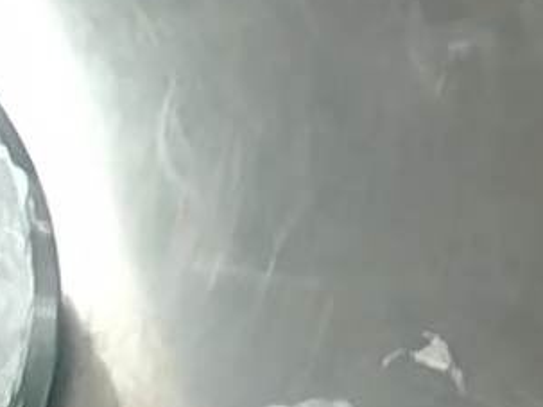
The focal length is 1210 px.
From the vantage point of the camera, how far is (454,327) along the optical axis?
0.610 m

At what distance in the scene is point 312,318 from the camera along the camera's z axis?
1.984 ft

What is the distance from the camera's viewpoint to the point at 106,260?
60.9cm

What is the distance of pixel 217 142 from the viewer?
63.7 centimetres

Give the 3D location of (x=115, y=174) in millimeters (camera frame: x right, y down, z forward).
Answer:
(-81, -15, 625)

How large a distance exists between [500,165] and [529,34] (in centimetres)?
7.6

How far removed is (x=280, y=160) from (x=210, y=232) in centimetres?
5.4

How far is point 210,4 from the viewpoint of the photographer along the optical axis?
662 mm

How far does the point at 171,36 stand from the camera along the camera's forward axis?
25.78 inches

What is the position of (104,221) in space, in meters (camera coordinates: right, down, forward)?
(-0.086, 0.009, 0.616)

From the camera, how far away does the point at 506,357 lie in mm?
608

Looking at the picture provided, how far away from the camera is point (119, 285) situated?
60.5cm

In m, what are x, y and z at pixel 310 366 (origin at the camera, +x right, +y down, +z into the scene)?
(0.019, 0.081, 0.597)

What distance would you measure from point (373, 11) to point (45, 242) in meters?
0.261

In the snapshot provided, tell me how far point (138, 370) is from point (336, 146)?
0.156m

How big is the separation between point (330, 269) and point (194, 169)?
0.088 metres

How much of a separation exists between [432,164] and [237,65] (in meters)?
0.116

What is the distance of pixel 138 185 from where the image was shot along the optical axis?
0.625m
